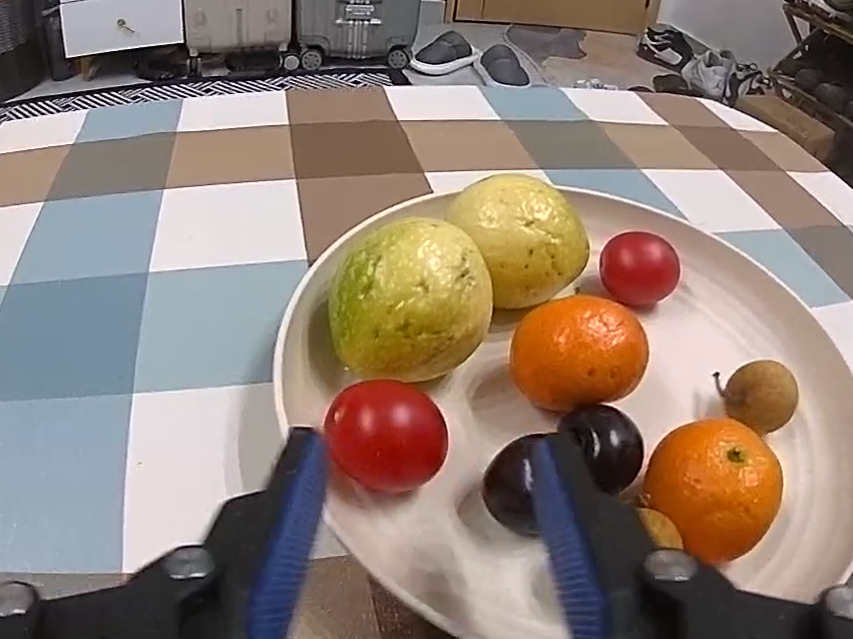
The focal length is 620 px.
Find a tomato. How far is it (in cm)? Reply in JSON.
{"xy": [388, 436], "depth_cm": 14.1}
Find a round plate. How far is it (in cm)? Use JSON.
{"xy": [828, 435], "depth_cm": 17.8}
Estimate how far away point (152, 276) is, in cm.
22.9
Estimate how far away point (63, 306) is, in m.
0.21
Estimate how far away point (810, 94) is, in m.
1.36
